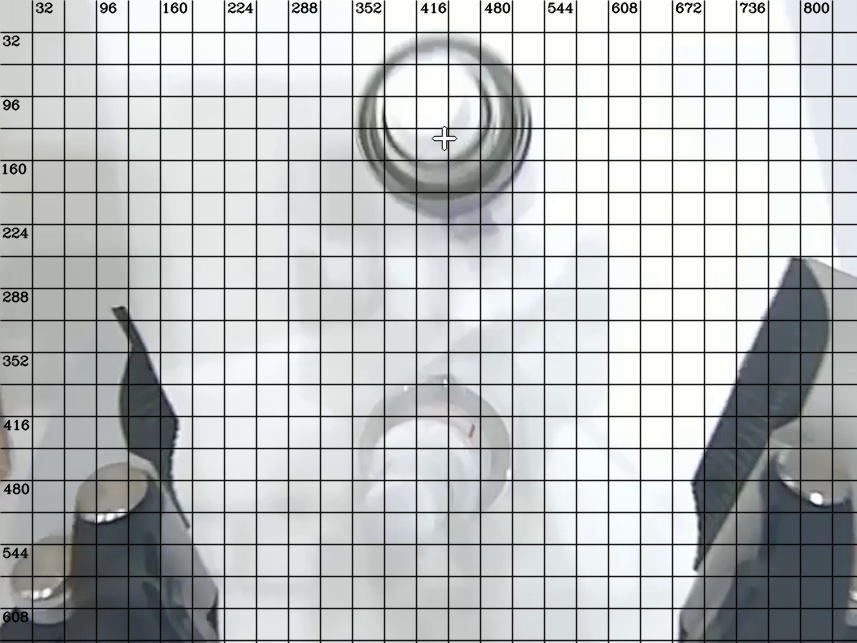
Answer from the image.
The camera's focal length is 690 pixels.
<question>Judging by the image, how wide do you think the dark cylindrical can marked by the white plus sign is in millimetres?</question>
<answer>44mm, roughly.</answer>
